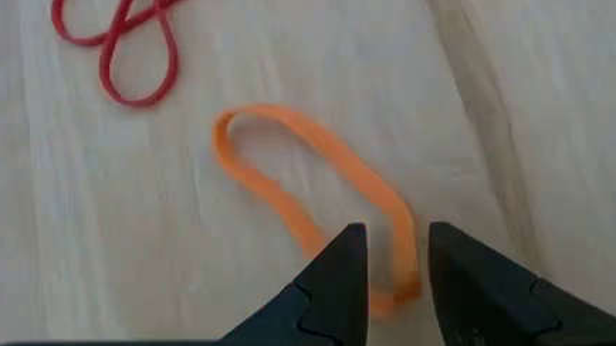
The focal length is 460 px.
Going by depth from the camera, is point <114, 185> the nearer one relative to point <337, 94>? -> nope
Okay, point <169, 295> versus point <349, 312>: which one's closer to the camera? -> point <349, 312>
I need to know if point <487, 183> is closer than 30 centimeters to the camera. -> yep
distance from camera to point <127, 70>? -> roughly 15.6 centimeters
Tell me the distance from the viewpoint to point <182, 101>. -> roughly 14.7 centimeters
